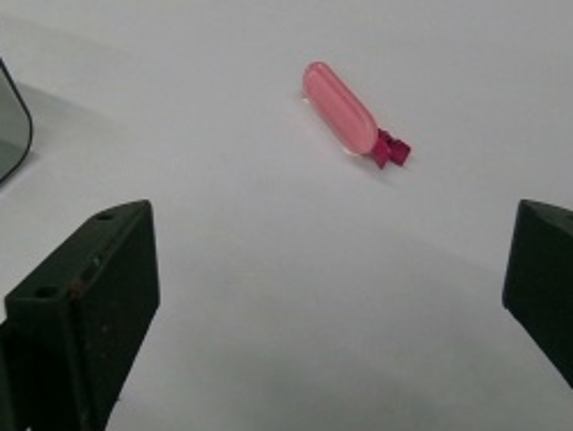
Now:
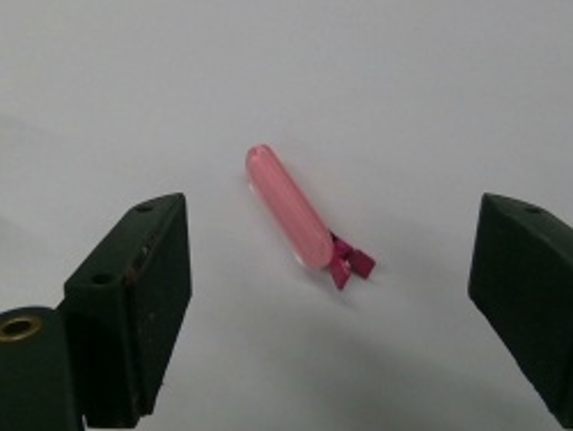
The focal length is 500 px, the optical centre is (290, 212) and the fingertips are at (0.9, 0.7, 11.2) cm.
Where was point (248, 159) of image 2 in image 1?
[305, 76]
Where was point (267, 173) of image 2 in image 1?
[322, 83]
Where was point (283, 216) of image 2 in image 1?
[334, 115]
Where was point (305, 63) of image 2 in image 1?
[353, 16]
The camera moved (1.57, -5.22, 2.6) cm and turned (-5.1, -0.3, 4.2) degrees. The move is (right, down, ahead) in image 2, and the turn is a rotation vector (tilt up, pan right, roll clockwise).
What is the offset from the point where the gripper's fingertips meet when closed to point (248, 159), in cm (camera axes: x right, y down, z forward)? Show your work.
Match in image 1: (305, 76)
Lens distortion: small
Without the rotation = (305, 76) rotated by (5.1, 0.3, -4.2) degrees = (296, 26)
Parallax in y = 26 − 159 = -133 px
Pixels from centre = 26 − 212 = -186 px
Depth = (focal length × move down − pixels from centre × move ahead) / parallax = (500 × (-5.22) − (-186) × 2.6) / (-133) = (-2610 − (-483.6)) / (-133) = -2126.4 / (-133) = 16.0 cm
Right of the camera = (x − centre x) × depth / focal length = (248 − 290) × 16.0 / 500 = -1.3 cm
Down from the camera = (y − centre y) × depth / focal length = (159 − 212) × 16.0 / 500 = -1.7 cm
From the fingertips = (right, down, depth) − fingertips = (-1.3, -1.7, 16.0) − (0.9, 0.7, 11.2) = (-2.2, -2.4, 4.8) cm
Between the fingers? no
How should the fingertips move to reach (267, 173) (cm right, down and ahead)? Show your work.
Match in image 1: (322, 83)
Lens distortion: small
Without the rotation = (322, 83) rotated by (5.1, 0.3, -4.2) degrees = (314, 32)
Parallax in y = 32 − 173 = -141 px
Pixels from centre = 32 − 212 = -180 px
Depth = (focal length × move down − pixels from centre × move ahead) / parallax = (500 × (-5.22) − (-180) × 2.6) / (-141) = (-2610 − (-468)) / (-141) = -2142 / (-141) = 15.2 cm
Right of the camera = (x − centre x) × depth / focal length = (267 − 290) × 15.2 / 500 = -0.7 cm
Down from the camera = (y − centre y) × depth / focal length = (173 − 212) × 15.2 / 500 = -1.2 cm
From the fingertips = (right, down, depth) − fingertips = (-0.7, -1.2, 15.2) − (0.9, 0.7, 11.2) = (-1.6, -1.9, 4.0) cm
Between the fingers? no
